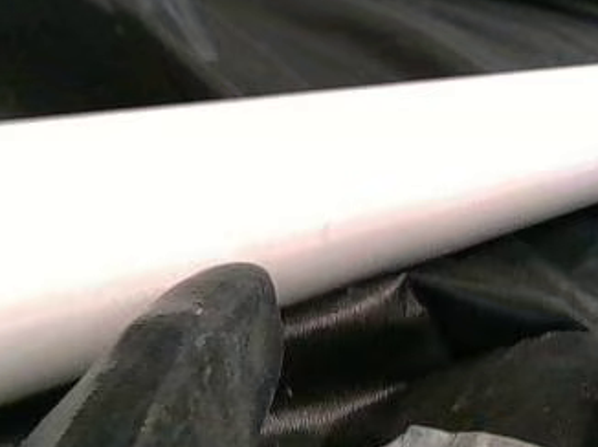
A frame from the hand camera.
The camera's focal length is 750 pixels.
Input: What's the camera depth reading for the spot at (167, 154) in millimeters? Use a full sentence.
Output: Seen from the camera, the spot at (167, 154) lies at a depth of 110 mm.
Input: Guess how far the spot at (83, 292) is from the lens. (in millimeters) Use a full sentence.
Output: The spot at (83, 292) has a depth from the camera of 98 mm.
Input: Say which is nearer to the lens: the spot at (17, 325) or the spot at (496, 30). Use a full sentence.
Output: When the spot at (17, 325) and the spot at (496, 30) are compared by distance to the camera, the closer is the spot at (17, 325).
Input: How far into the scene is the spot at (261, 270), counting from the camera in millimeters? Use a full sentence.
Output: The spot at (261, 270) has a depth from the camera of 107 mm.
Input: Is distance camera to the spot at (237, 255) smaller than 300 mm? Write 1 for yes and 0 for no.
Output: 1
